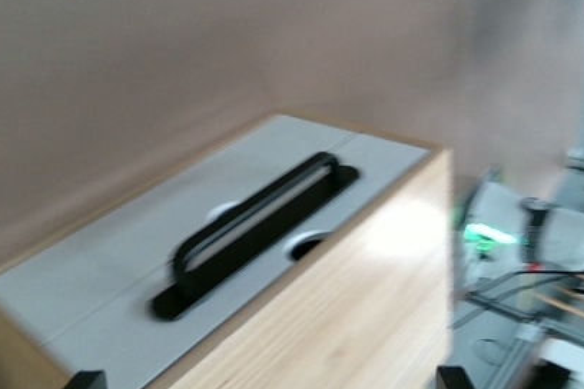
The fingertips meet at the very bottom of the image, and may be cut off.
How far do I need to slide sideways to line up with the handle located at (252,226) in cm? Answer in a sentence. The arm's lateral step to align the jaws with the handle located at (252,226) is 3 cm left.
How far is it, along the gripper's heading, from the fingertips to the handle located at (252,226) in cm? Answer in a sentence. Only counting the approach direction, the handle located at (252,226) is forward of the fingertip plane by 23 cm.
